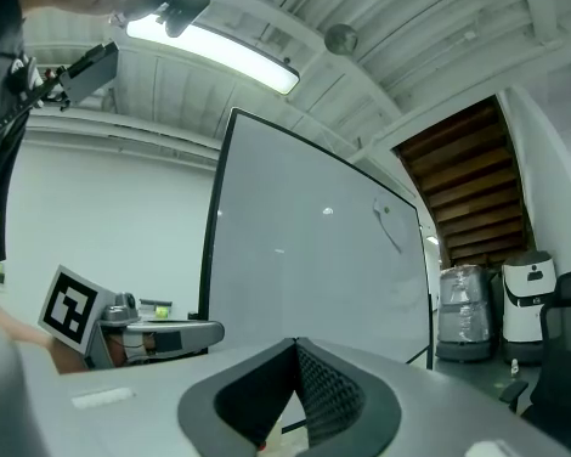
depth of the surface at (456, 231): 1974 millimeters.
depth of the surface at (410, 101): 1329 millimeters.
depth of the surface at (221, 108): 1671 millimeters.
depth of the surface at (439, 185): 1800 millimeters.
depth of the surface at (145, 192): 1844 millimeters.
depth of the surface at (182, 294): 1768 millimeters.
